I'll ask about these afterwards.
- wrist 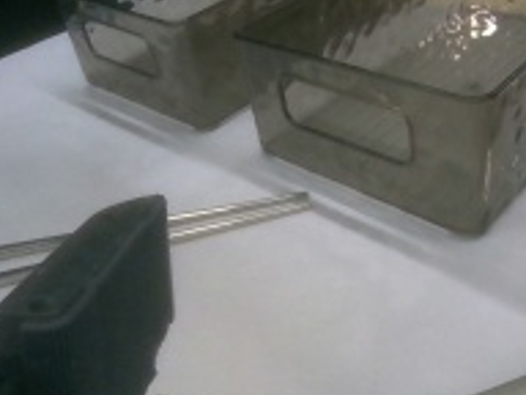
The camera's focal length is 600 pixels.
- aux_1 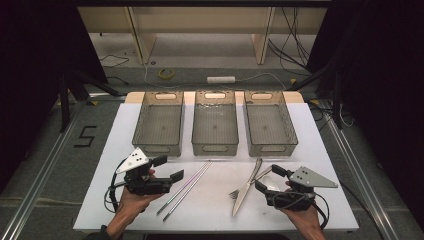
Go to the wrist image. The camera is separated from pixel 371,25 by 40 cm.
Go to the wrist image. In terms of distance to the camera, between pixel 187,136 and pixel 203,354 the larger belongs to pixel 187,136.
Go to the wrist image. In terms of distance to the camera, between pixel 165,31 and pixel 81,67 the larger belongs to pixel 81,67.
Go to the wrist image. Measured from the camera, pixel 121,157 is 39 cm away.
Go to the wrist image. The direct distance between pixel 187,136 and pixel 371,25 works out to 15 cm.
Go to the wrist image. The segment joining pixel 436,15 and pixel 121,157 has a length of 26 cm.
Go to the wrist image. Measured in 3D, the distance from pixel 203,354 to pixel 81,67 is 34 cm.
